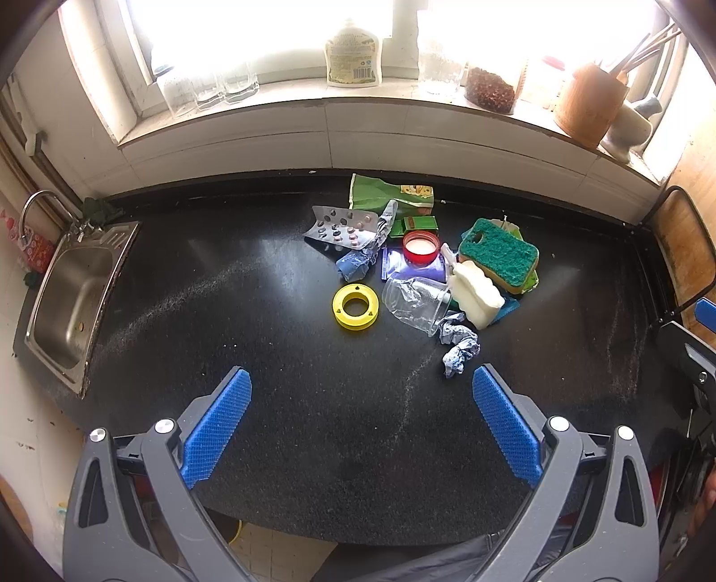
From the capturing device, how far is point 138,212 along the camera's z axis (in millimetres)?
471

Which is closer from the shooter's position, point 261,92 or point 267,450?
point 267,450

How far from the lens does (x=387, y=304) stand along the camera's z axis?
0.351 meters

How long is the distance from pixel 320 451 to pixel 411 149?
1.366ft

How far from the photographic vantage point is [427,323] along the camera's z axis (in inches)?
13.33

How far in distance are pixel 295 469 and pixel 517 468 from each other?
0.922 ft

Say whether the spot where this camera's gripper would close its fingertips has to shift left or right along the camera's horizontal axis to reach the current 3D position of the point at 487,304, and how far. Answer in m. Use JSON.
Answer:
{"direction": "right", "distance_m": 0.147}

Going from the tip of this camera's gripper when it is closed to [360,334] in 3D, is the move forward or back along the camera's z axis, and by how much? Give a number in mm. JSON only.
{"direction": "forward", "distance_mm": 211}

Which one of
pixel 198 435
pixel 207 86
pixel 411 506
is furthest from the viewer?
pixel 207 86

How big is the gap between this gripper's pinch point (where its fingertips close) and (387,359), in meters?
0.203

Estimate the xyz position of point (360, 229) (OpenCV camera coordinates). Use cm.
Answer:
(0.1, -8.8, 38.0)

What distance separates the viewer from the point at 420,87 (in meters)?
0.311

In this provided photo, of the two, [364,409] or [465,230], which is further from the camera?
[465,230]

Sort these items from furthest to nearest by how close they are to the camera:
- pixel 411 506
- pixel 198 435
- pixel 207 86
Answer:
pixel 207 86 → pixel 411 506 → pixel 198 435

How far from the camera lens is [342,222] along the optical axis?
395mm

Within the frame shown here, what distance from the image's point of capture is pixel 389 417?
29.4cm

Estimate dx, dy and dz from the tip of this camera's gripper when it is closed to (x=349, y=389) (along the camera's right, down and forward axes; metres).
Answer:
(-0.012, 0.079, 0.180)

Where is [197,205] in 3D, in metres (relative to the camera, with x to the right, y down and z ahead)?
(-0.323, -0.172, 0.460)

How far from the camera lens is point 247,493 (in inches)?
9.81

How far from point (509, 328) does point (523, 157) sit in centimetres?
25.4

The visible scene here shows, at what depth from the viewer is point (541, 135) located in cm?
27.9

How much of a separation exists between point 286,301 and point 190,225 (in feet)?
0.881

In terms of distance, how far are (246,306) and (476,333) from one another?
0.314 meters

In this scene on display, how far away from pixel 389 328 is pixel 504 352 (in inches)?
6.24

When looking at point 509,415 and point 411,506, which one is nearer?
point 509,415

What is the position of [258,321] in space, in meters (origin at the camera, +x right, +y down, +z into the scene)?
(-0.135, 0.039, 0.351)

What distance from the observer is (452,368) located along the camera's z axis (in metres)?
0.297
